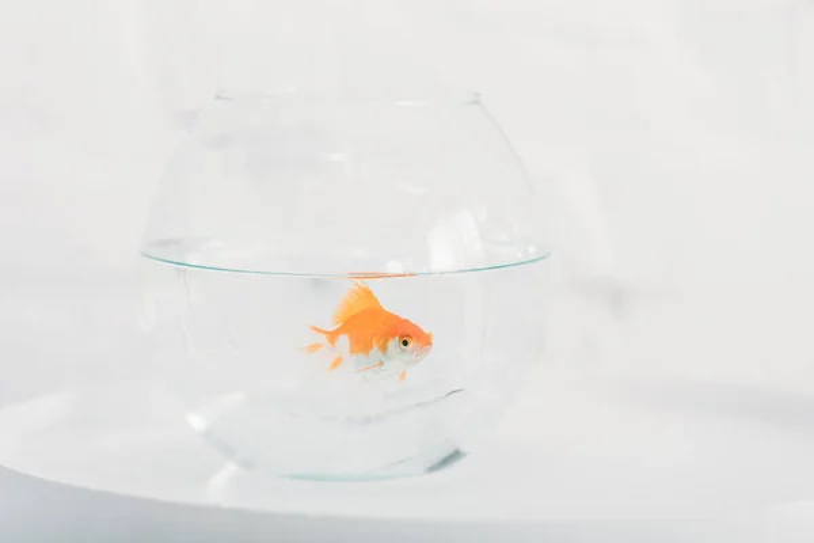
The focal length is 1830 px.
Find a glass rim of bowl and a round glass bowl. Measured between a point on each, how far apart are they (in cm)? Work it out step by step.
Glass rim of bowl: pixel (350, 98), depth ≈ 113.1 cm
Round glass bowl: pixel (345, 281), depth ≈ 115.6 cm
Gap in the image plane ≈ 11.3 cm
Depth gap = 115.6 - 113.1 = 2.5 cm
Straight-line distance = √(gap in the image plane² + depth gap²) = √(11.3² + 2.5²) = 11.6 cm
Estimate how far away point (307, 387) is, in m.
1.08
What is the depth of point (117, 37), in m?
1.41
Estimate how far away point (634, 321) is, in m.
1.44
